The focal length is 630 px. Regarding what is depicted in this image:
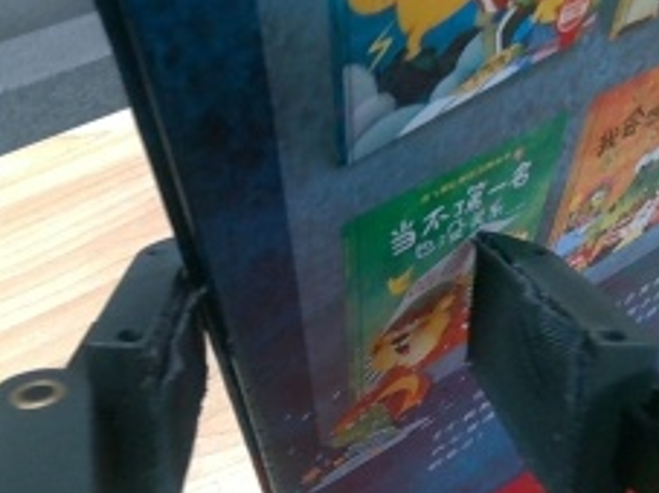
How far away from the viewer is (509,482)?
0.250 m

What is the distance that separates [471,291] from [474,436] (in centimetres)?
9.8

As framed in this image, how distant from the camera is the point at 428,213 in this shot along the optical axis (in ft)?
0.289

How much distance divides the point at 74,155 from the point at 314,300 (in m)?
0.363

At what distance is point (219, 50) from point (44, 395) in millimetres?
38

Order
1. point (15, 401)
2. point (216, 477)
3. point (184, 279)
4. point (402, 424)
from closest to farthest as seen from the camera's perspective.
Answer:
point (15, 401) → point (184, 279) → point (402, 424) → point (216, 477)

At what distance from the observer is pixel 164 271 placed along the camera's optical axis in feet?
0.269

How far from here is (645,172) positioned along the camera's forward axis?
0.127m

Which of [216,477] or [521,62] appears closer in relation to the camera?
[521,62]

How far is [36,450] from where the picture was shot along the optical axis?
5.4cm

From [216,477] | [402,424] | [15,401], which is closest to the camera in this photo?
[15,401]

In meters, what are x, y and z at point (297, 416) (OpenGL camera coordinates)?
(-0.006, -0.028, -0.105)

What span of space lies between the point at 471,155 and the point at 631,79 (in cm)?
3.0

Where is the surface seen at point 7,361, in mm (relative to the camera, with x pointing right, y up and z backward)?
(-165, -59, -307)

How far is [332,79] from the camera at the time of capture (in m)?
0.065

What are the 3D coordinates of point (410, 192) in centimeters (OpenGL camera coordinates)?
(1.0, 0.7, -8.3)

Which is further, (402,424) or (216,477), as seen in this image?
(216,477)

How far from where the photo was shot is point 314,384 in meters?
0.100

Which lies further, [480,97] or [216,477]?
[216,477]

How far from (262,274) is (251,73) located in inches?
1.07

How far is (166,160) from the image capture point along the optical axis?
0.062 m

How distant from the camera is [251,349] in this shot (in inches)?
3.40
